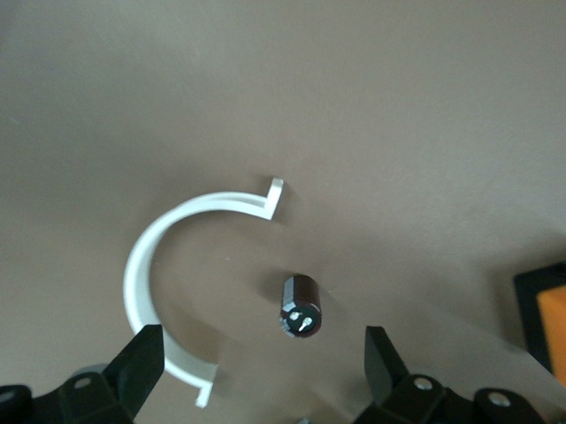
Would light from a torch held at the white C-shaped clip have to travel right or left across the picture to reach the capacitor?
right
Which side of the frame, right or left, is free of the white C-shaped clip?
right
